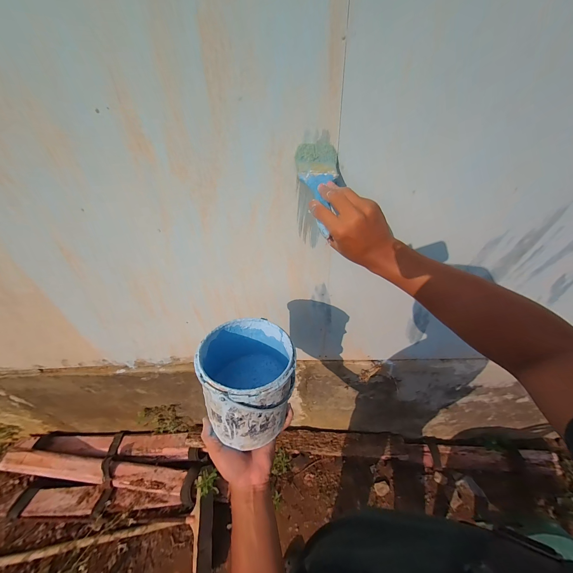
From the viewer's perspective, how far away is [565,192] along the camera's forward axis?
45.8cm

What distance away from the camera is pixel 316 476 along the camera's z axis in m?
1.224

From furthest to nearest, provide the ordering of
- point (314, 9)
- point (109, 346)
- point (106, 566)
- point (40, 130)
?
1. point (106, 566)
2. point (109, 346)
3. point (40, 130)
4. point (314, 9)

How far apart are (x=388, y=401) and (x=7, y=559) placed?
184.4 centimetres

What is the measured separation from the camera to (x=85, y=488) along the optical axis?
1.214 meters

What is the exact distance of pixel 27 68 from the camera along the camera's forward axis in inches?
14.38

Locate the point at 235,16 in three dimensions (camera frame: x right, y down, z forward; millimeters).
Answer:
(-67, -358, 322)

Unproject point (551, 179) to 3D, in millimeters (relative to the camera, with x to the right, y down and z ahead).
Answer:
(480, -194, 440)

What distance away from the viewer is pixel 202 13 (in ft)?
1.048

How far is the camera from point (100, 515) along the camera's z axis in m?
1.124

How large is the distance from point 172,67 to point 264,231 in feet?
0.981

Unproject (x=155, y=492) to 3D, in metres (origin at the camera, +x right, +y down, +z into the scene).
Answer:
(-0.622, 0.976, 1.154)

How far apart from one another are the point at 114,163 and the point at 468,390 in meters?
1.322

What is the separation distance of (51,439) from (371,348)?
1693mm

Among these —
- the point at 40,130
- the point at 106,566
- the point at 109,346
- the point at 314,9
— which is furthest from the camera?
the point at 106,566

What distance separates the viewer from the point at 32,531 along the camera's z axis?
116.9 centimetres

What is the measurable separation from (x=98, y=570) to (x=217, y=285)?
144.8 centimetres

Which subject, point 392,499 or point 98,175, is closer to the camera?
point 98,175

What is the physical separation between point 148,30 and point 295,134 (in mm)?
242

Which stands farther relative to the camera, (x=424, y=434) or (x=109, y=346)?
(x=424, y=434)

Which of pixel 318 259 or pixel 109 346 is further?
pixel 109 346

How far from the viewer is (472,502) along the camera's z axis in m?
1.114

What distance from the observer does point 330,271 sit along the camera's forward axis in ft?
2.005
